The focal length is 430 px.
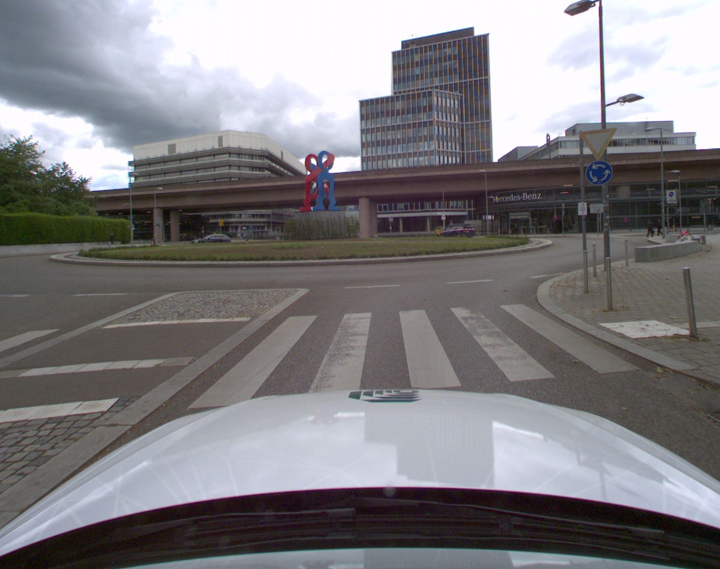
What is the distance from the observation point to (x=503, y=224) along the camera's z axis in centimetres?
7638

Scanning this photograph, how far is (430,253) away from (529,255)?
4.84 metres

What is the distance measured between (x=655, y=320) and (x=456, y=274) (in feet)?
26.4

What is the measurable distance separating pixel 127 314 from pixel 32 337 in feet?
5.48

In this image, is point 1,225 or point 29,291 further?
point 1,225

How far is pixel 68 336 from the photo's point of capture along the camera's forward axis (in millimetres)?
6734

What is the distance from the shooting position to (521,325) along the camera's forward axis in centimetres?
663

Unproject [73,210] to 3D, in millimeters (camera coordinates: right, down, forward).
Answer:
(-40501, -10584, 61777)

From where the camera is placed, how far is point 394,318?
7325mm

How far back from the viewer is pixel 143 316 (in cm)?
809

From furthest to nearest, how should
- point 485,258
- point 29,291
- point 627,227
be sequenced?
point 627,227 > point 485,258 > point 29,291

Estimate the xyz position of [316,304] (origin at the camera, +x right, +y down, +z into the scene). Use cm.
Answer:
(-88, 38, 902)

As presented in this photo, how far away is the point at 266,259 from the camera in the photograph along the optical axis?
2016 cm

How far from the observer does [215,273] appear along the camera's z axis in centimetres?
1657

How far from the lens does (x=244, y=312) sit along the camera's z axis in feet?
26.6

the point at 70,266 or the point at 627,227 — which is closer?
the point at 70,266

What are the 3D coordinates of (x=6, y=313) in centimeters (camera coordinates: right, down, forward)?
(-747, 56, 960)

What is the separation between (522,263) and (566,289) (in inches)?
322

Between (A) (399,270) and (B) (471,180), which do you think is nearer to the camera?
(A) (399,270)

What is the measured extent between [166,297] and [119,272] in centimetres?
874

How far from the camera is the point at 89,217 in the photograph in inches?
2518

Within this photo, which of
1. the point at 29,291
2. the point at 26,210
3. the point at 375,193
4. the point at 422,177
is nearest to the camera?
the point at 29,291

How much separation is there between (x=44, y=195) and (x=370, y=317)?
69669mm
